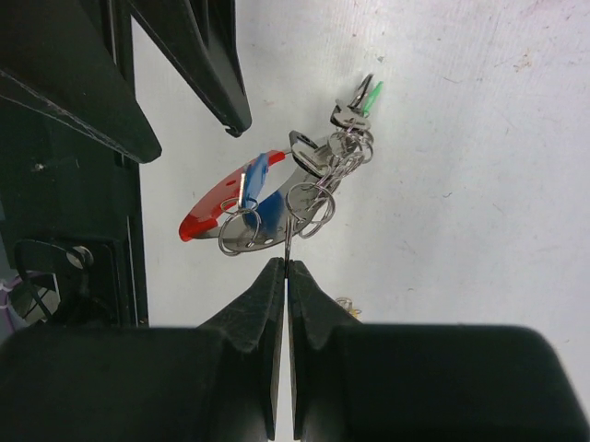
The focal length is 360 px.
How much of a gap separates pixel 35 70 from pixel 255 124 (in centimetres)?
25.5

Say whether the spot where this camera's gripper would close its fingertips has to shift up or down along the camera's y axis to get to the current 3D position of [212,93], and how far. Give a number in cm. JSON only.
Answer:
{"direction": "up", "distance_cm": 6.0}

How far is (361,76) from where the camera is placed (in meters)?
0.329

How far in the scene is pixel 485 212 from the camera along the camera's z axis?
0.384 meters

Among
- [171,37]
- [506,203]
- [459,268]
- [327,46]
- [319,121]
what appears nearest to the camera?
[171,37]

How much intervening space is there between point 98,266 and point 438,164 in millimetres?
389

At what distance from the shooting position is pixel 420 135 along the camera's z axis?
0.351 meters

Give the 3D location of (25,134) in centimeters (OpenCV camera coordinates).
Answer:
(-26.5, -8.4, 35.5)

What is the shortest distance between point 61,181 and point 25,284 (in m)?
0.152

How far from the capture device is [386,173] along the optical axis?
1.207 feet

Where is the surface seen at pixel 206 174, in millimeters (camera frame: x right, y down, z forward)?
(-89, -46, 372)

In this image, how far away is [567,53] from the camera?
318 millimetres

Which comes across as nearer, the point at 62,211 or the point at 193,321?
the point at 62,211

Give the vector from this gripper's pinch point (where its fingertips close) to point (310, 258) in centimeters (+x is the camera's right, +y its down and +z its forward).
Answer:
(2.2, 2.5, 26.3)

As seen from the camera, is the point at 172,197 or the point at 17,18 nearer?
the point at 17,18

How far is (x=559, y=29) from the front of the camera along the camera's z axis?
310mm

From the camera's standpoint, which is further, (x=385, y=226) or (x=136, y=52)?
(x=385, y=226)

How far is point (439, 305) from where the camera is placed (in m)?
0.438

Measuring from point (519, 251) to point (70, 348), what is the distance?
463mm

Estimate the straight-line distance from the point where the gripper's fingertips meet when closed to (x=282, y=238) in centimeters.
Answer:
1.2

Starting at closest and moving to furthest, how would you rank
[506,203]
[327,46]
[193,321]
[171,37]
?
[171,37] → [327,46] → [506,203] → [193,321]

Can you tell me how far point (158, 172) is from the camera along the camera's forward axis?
1.220 feet

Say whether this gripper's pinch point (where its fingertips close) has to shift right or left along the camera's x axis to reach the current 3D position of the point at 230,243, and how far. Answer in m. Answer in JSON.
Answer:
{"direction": "left", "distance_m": 0.024}

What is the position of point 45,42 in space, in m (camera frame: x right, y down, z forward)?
(-0.073, -0.053, 0.107)

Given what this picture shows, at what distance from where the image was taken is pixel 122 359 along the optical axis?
31 mm

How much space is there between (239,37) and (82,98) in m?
0.235

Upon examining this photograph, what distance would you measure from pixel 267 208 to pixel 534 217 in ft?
1.152
